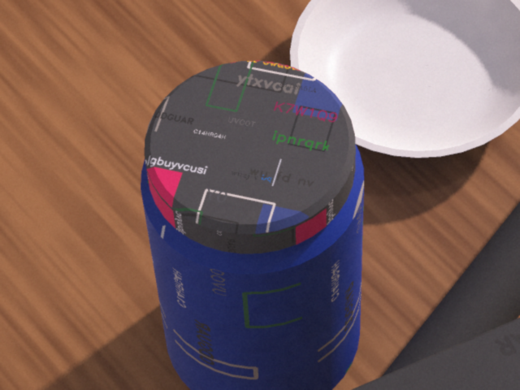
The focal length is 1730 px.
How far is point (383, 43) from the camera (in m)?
0.684
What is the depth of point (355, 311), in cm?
57.8
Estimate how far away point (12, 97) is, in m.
0.681
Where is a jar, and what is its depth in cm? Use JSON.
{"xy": [256, 228], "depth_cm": 50.1}
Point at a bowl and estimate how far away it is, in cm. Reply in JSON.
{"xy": [416, 69], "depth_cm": 67.6}
